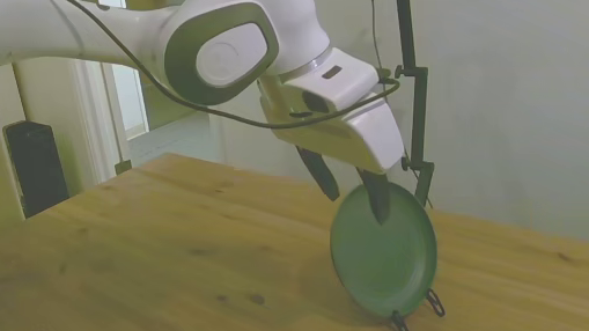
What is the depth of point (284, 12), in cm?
43.1
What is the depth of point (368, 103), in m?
0.436
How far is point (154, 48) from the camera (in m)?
0.432
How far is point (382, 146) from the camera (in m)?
0.436
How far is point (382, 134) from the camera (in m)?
0.435
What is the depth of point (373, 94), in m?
0.442
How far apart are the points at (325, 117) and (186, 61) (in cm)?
15.1
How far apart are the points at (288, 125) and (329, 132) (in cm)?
8.0
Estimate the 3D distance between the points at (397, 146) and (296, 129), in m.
0.133
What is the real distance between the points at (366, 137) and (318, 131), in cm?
8.2
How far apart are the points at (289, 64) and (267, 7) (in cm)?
6.1
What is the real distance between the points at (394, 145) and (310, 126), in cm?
10.1
